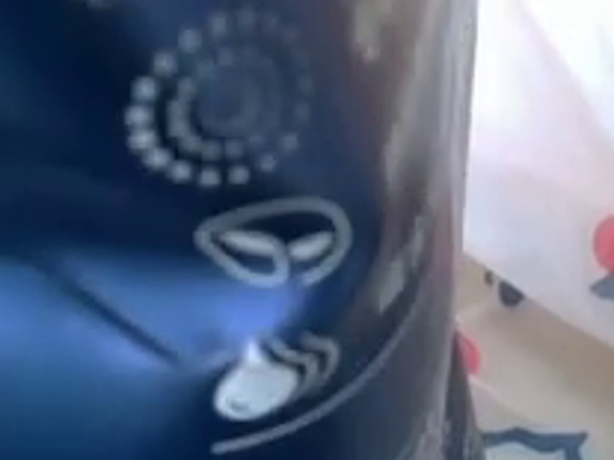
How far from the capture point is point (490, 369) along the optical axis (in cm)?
21.0

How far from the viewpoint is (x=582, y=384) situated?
20.3cm

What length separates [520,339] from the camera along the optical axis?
212 mm

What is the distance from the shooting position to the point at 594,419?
0.647ft

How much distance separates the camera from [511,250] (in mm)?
218

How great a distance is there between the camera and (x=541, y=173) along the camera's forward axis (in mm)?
208
